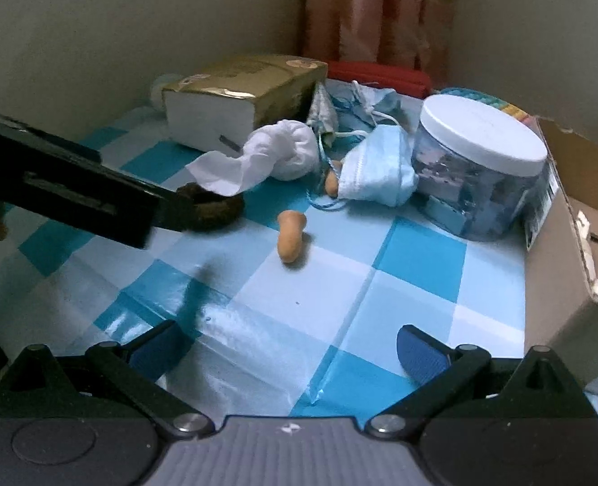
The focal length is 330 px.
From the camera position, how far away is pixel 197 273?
182 mm

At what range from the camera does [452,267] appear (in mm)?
196

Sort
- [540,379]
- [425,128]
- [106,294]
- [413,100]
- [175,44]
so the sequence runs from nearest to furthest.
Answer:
[540,379] < [106,294] < [425,128] < [175,44] < [413,100]

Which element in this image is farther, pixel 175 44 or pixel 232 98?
pixel 175 44

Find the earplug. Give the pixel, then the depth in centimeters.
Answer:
(292,237), 19.0 centimeters

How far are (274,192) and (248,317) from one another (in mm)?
105

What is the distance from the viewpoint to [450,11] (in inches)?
30.25

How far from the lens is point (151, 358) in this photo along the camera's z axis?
0.341 feet

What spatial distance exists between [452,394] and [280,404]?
86 mm

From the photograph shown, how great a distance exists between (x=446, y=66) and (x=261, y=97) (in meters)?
1.005

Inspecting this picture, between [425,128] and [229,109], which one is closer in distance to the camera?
[425,128]

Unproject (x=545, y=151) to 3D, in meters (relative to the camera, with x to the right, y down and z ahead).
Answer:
(0.171, -0.064, 0.180)

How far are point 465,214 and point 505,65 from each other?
103.1 cm

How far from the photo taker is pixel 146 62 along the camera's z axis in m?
0.343

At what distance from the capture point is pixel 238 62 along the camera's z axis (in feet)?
0.943

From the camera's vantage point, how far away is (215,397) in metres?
0.132

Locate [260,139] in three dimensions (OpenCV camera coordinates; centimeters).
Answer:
(-2.6, -7.0, 21.8)

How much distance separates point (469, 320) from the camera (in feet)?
0.550
